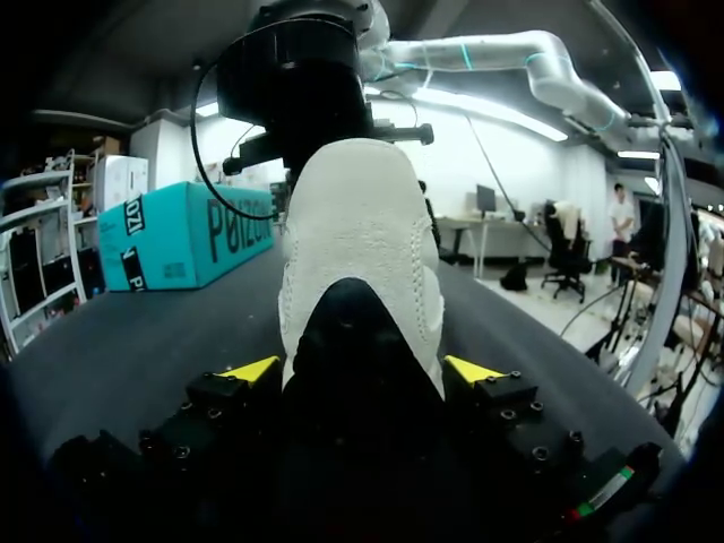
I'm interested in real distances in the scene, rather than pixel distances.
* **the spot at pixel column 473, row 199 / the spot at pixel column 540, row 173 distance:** 1.6 m
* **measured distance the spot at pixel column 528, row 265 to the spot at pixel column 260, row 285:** 4.3 m
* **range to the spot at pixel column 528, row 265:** 3.4 m
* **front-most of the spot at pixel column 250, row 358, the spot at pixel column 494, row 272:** The spot at pixel column 250, row 358
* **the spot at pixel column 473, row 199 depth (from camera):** 3.2 m
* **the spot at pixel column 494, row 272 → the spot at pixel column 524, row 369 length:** 3.4 m
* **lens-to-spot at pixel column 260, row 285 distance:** 0.3 m
